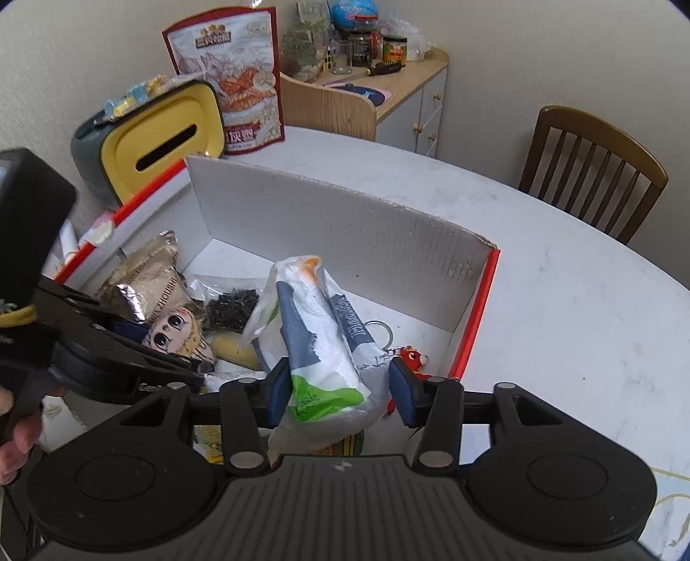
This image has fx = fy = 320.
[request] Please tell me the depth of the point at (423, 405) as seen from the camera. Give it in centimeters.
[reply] 9.0 cm
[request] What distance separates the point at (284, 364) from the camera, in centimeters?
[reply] 11.8 cm
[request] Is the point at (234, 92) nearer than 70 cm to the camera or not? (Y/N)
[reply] Y
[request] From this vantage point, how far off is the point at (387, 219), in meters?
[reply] 0.216 m
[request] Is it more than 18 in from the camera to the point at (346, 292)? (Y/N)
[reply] N
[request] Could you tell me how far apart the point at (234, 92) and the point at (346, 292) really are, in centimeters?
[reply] 33.4 cm
